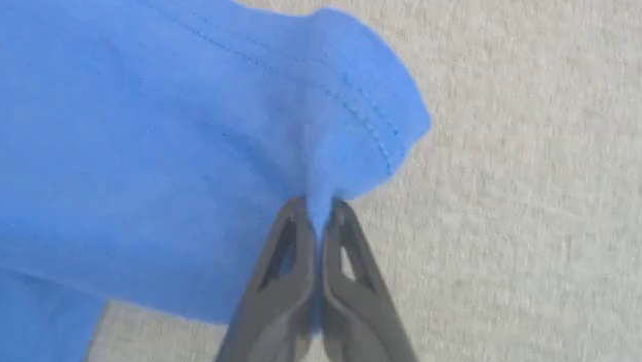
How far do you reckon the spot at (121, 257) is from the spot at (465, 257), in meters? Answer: They're about 0.124m apart.
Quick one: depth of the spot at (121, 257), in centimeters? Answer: 15.6cm from the camera.
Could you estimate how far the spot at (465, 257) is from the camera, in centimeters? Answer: It's roughly 19.8cm from the lens.
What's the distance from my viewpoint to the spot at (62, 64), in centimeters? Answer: Approximately 17.2cm.
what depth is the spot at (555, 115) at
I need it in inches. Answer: I'd estimate 8.4in.
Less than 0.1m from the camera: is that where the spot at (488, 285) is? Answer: Nope
